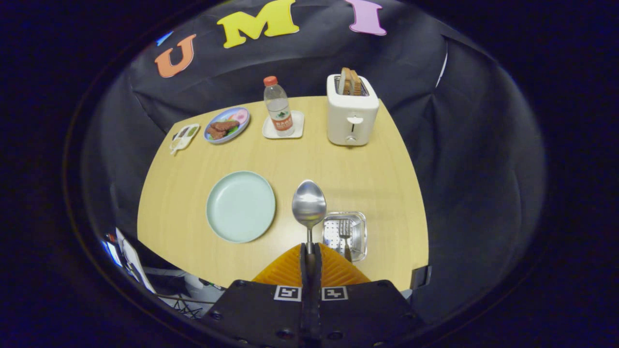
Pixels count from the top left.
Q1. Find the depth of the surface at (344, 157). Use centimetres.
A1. The distance between the lens and the surface at (344, 157) is 44cm.

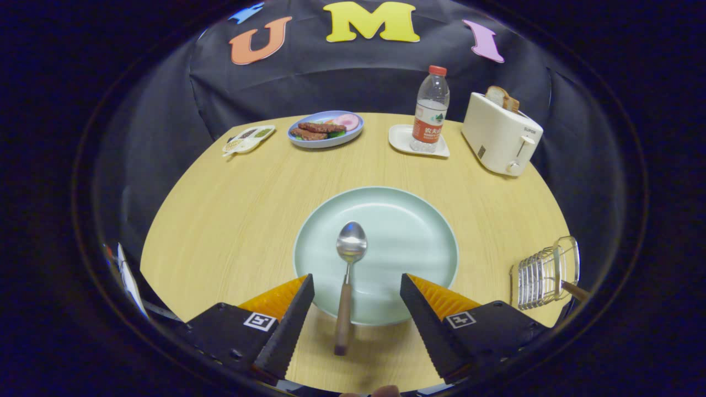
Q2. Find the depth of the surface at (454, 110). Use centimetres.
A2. The distance between the lens and the surface at (454, 110) is 55cm.

